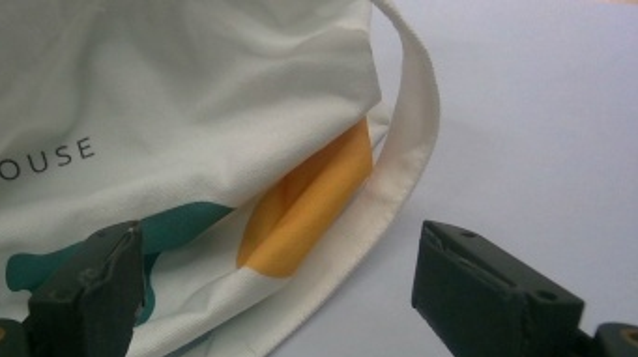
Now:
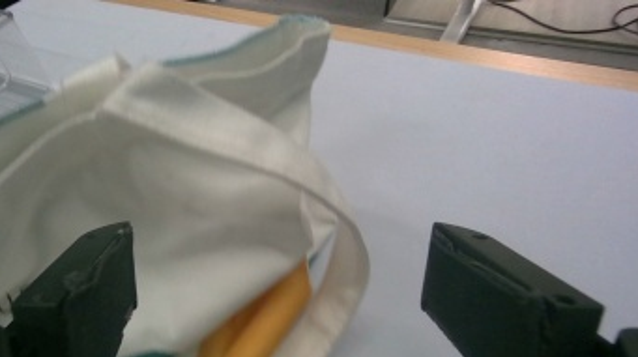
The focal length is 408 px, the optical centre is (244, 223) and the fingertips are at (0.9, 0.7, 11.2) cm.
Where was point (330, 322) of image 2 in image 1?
[392, 191]
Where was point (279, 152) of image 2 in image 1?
out of view
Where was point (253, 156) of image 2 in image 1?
out of view
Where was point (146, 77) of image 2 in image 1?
out of view
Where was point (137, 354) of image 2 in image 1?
[186, 203]
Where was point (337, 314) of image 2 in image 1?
[400, 181]
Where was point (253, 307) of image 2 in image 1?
[315, 165]
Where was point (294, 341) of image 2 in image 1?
[354, 213]
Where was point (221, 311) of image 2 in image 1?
[282, 159]
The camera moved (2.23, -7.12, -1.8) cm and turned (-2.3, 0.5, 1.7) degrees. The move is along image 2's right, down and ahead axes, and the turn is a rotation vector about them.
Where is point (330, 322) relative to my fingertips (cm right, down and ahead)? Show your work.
Same point in image 1: (392, 191)
Lens distortion: small
Without the rotation = (392, 191) rotated by (2.3, -0.5, -1.7) degrees = (387, 170)
Parallax in y = 170 - 322 = -152 px
Pixels from centre = 170 - 223 = -53 px
Depth = (focal length * move down - pixels from centre * move ahead) / parallax = (408 * (-7.12) - (-53) * (-1.8)) / (-152) = (-2904.96 - 95.4) / (-152) = -3000.36 / (-152) = 19.7 cm
Right of the camera = (x - centre x) * depth / focal length = (330 - 244) * 19.7 / 408 = 4.2 cm
Down from the camera = (y - centre y) * depth / focal length = (322 - 223) * 19.7 / 408 = 4.8 cm
From the fingertips = (right, down, depth) - fingertips = (4.2, 4.8, 19.7) - (0.9, 0.7, 11.2) = (3.3, 4.1, 8.5) cm
Would closing now pinch that exact spot? no
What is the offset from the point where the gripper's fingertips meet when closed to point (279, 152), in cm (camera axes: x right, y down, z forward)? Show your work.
Same point in image 1: out of view, so can't triangulate
Depth by eye ~ 15.9 cm
Right of the camera = (x - centre x) * depth / focal length = (279 - 244) * 15.9 / 408 = 1.4 cm
Down from the camera = (y - centre y) * depth / focal length = (152 - 223) * 15.9 / 408 = -2.8 cm
From the fingertips = (right, down, depth) - fingertips = (1.4, -2.8, 15.9) - (0.9, 0.7, 11.2) = (0.5, -3.5, 4.7) cm
Would closing now pinch that exact spot? no
